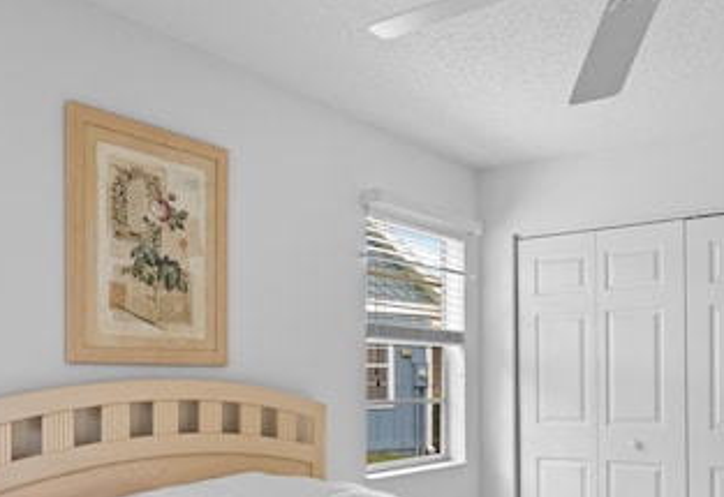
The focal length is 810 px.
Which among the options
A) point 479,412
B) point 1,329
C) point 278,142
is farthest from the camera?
point 479,412

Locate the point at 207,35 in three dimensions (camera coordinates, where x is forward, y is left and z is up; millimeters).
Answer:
(3121, 544, 756)

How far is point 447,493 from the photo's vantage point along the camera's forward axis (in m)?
4.36

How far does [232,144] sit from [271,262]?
0.49 meters

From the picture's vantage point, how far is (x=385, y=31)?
209cm

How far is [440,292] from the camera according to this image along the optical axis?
455 centimetres

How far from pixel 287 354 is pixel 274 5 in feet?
4.56

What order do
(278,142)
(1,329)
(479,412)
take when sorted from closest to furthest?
(1,329) → (278,142) → (479,412)

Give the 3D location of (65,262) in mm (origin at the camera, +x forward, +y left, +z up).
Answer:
(2705, 927, -55)

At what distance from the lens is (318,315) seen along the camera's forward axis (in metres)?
3.62

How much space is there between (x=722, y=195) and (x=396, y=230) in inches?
64.9

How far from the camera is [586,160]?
4.47 meters

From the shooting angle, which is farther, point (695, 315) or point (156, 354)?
point (695, 315)

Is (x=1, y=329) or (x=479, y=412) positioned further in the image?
(x=479, y=412)

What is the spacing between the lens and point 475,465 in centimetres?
460

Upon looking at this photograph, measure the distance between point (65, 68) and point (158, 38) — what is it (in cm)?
42

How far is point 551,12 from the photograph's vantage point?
9.17 feet

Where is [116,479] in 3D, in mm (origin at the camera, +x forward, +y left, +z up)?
(2654, 783, -751)

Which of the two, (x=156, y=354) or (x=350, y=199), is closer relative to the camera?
(x=156, y=354)

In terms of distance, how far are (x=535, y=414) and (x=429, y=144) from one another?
1.63 m

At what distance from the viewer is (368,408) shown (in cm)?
392

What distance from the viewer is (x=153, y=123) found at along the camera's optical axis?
120 inches

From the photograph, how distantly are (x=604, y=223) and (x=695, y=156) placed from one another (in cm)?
58
